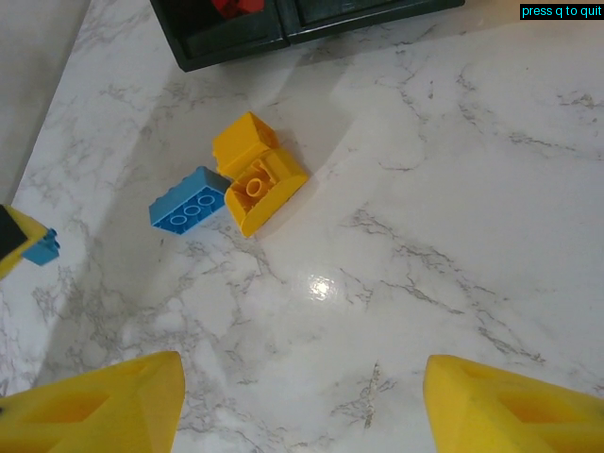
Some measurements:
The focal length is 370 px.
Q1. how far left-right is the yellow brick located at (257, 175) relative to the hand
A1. Left by 1.4 inches.

